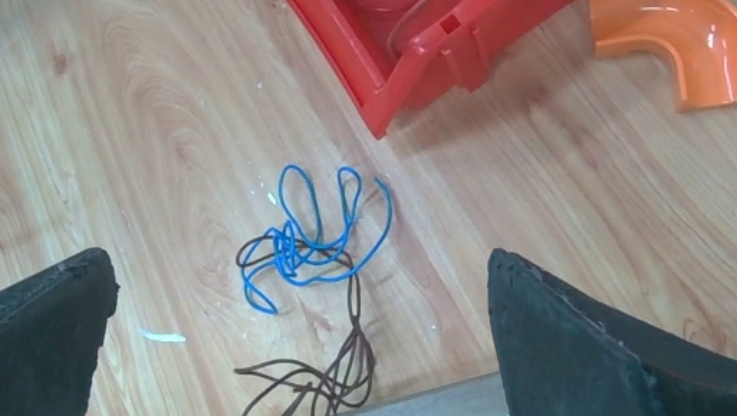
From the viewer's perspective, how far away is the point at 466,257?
12.48 inches

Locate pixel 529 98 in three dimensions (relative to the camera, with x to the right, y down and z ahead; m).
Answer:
(0.081, -0.056, 0.320)

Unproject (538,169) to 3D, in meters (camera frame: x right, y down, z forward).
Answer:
(0.083, -0.019, 0.313)

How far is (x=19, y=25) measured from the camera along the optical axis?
0.43 m

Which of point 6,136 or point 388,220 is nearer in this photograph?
point 388,220

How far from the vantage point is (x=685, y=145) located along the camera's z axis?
29.5 cm

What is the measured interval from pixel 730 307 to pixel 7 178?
0.44 m

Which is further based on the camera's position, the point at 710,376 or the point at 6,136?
the point at 6,136

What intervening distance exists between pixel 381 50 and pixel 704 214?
17.7cm

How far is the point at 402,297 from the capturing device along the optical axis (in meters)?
0.32

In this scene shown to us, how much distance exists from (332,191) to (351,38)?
8.6 centimetres

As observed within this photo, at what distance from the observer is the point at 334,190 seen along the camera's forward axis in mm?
343

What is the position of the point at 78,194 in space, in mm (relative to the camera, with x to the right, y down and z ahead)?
(-193, -9, 395)

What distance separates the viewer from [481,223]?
317mm

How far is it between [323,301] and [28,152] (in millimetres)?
246

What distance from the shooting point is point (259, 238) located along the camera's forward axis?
0.34 metres

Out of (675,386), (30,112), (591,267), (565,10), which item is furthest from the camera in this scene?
(30,112)

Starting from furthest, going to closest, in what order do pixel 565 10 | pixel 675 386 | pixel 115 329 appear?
pixel 115 329, pixel 565 10, pixel 675 386

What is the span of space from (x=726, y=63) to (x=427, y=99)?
0.13 metres

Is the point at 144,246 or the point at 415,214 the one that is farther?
the point at 144,246

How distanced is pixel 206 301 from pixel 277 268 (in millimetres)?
50

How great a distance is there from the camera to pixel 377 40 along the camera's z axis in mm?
343

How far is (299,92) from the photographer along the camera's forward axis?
35.8cm
